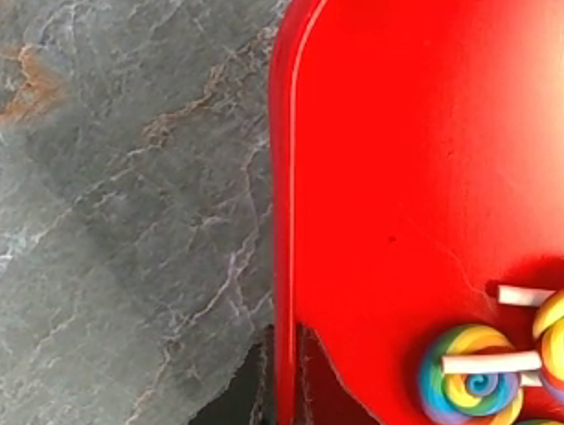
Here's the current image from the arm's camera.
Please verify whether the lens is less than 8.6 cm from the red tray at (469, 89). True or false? false
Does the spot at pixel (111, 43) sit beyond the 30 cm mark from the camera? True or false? false
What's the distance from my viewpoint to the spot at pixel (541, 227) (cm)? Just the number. 14.3
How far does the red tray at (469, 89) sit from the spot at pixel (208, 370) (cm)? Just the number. 8.1
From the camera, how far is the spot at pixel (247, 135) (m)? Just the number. 0.148
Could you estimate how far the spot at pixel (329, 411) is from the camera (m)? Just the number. 0.098
